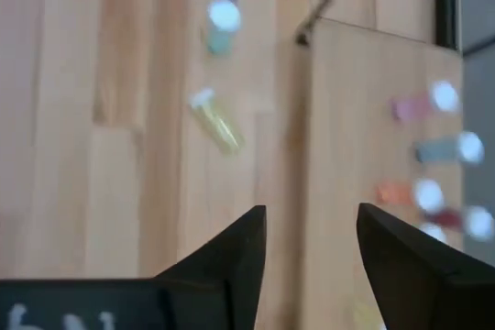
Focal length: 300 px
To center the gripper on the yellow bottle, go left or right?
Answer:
left
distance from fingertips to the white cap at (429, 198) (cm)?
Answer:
19.2
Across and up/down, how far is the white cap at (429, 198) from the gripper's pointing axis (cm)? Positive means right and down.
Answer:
11.7, 6.2
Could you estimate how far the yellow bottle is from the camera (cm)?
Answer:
31.3
